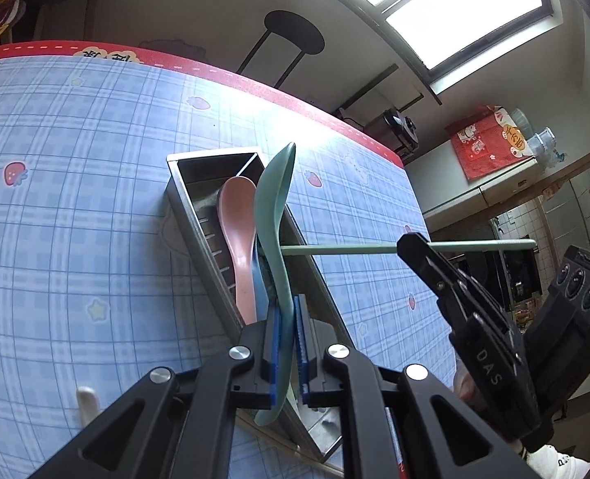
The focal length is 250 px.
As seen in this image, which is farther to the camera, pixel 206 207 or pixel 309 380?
pixel 206 207

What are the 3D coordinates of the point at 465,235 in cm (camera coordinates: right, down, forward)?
(156.7, -4.1, 193.8)

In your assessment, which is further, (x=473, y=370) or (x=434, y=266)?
(x=434, y=266)

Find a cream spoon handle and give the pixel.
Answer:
(88, 401)

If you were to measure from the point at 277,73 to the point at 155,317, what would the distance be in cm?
120.0

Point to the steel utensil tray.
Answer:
[199,221]

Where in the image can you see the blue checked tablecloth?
(59,224)

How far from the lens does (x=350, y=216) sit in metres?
0.368

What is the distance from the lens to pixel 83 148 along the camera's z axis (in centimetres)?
15.6

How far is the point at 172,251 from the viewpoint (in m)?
0.189

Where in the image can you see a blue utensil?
[261, 282]

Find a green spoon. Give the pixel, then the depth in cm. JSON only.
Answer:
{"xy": [274, 221], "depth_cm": 11.4}

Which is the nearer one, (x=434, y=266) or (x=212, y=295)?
(x=434, y=266)

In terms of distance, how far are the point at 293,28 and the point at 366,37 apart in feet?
1.459

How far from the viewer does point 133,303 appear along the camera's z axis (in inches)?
6.07

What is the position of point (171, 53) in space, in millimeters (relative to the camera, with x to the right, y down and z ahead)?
(-481, -746, 709)

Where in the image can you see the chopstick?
(346,248)

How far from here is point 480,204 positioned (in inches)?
61.10

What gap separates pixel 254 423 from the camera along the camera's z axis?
0.171m

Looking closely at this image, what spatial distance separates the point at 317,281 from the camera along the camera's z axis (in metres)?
0.225

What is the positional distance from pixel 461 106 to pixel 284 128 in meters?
1.774

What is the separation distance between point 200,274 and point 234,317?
0.052m

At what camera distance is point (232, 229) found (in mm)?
208
